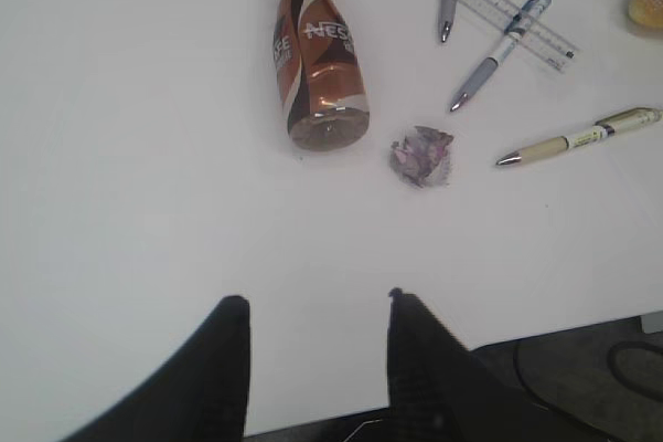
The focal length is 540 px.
The Euclidean distance from the gripper fingertips to the bottle located at (321, 86) is 0.244 meters.
The side-to-side move that centers the gripper on the bread located at (647, 1) is 0.257 meters to the right.
Seen from the camera, the bread located at (647, 1) lies at a depth of 0.426 meters.
